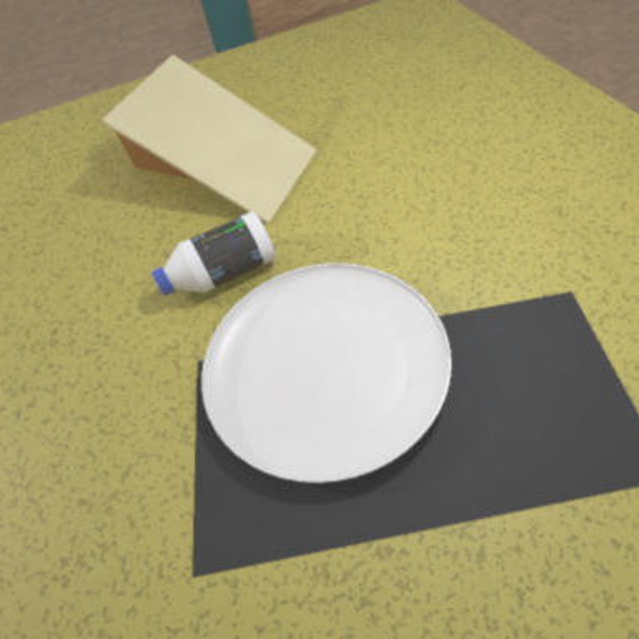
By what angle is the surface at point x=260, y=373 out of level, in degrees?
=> Roughly 0°
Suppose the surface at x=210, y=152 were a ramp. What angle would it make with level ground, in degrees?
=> Roughly 30°
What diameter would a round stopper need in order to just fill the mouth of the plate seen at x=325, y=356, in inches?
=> Roughly 9in
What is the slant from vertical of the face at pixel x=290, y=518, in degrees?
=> Roughly 90°
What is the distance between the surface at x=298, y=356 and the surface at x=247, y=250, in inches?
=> Roughly 5in
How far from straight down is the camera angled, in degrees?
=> Roughly 36°
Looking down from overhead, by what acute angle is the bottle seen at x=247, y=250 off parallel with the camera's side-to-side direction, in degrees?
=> Roughly 28°
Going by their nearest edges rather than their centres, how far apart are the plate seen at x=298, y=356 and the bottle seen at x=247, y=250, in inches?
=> Roughly 1in
